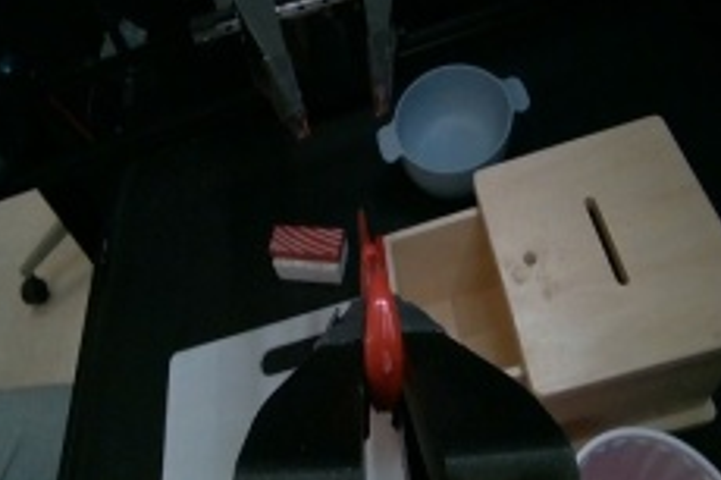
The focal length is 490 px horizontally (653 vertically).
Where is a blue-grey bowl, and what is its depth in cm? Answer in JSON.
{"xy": [452, 120], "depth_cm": 58.3}
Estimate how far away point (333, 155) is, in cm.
60.6
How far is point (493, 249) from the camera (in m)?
0.371
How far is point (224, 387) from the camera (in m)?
0.483
